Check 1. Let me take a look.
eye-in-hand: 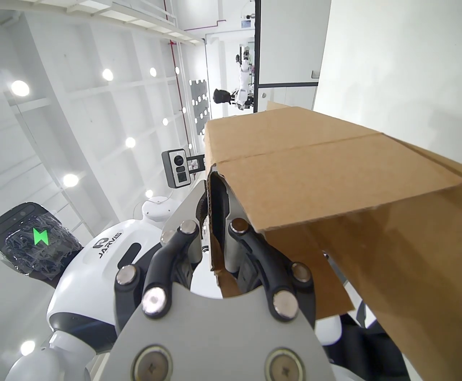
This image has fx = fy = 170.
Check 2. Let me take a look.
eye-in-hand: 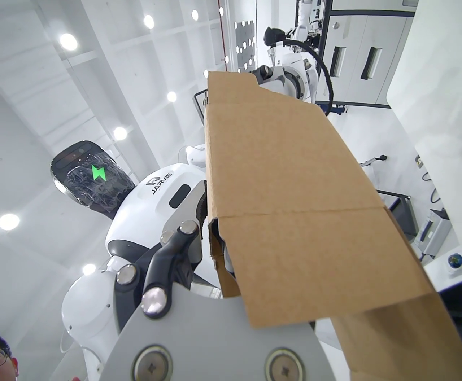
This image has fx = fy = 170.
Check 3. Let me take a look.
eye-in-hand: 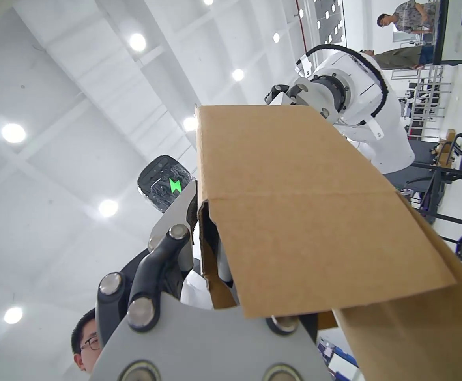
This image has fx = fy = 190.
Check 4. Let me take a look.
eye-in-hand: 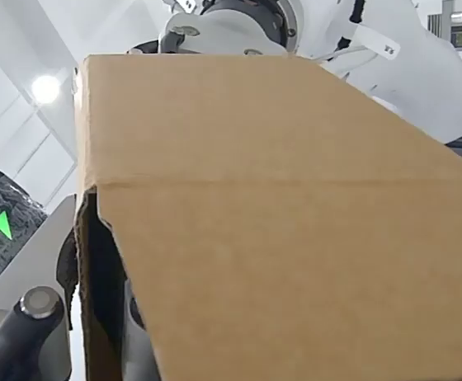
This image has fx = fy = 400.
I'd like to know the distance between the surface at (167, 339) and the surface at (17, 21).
about 496.0 centimeters
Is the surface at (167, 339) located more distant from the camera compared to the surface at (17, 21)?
no
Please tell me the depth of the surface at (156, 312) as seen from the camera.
about 7.0 centimeters
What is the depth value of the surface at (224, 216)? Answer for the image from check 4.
about 8.9 centimeters
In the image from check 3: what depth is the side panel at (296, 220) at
about 8.0 centimeters
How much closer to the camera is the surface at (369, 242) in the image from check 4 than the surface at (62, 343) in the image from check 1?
19.8 centimeters
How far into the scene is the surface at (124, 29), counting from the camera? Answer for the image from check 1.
about 418.6 centimeters
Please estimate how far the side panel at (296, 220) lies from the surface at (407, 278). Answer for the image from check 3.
about 4.4 centimeters
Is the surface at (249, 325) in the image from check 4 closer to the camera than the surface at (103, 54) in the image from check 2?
yes
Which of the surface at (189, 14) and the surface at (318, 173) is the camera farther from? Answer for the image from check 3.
the surface at (189, 14)
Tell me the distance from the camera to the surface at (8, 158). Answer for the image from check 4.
about 399.8 centimeters
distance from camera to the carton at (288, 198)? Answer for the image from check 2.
about 7.7 centimeters
